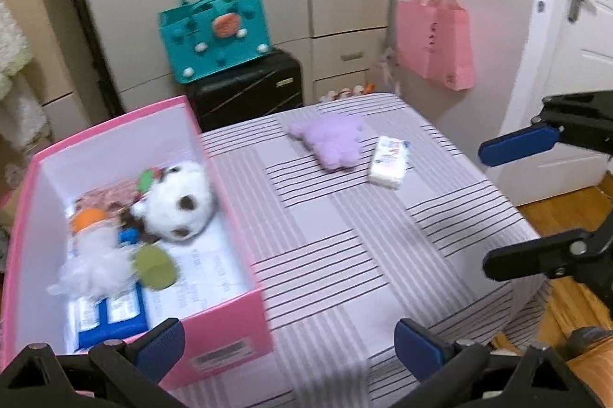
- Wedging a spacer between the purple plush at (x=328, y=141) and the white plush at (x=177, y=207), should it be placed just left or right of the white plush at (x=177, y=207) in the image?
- Right
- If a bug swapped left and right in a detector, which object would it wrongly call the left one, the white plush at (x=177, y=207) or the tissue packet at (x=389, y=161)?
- The tissue packet
